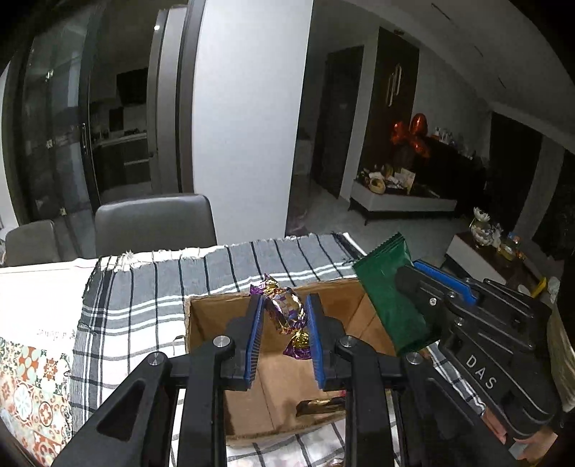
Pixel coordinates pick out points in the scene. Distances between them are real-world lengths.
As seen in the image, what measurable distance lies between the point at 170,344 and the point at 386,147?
2639 mm

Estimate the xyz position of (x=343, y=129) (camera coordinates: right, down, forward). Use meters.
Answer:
(0.733, -1.451, 2.453)

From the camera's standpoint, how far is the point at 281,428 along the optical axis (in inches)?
8.54

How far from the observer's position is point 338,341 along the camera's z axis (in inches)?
3.12

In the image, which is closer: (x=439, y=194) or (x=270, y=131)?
(x=270, y=131)

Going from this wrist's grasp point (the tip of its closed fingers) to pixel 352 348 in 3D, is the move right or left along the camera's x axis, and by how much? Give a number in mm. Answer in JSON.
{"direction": "right", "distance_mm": 26}

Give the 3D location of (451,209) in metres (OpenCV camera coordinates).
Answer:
(2.591, -0.547, 2.683)

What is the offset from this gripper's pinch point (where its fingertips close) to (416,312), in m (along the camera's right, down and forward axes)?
(0.093, 0.013, 0.000)

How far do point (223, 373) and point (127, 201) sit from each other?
0.613 meters

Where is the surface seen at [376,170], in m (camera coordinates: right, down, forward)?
(1.066, -0.859, 2.309)

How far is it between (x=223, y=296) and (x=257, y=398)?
0.532ft

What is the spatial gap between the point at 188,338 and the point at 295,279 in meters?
0.322

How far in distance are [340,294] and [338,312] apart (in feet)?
0.144

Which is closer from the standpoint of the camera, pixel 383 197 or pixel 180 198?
pixel 180 198

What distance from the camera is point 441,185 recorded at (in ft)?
8.330

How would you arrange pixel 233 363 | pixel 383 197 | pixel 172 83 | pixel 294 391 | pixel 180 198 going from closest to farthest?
pixel 233 363 < pixel 294 391 < pixel 180 198 < pixel 172 83 < pixel 383 197

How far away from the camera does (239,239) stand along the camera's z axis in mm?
1471

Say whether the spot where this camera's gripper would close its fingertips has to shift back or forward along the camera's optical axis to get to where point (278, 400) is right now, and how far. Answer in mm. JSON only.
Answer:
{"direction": "forward", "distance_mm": 123}

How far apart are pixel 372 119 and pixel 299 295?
2.390 metres

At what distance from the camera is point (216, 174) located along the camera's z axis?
1165mm

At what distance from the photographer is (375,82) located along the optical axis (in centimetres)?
170.8

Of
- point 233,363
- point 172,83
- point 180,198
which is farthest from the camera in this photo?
point 172,83

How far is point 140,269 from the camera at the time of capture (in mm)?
435

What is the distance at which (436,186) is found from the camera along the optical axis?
2527 millimetres

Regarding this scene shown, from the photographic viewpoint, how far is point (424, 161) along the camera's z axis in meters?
2.256

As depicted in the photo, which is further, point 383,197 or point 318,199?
point 318,199

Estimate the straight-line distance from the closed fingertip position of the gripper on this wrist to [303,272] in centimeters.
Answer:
37.1
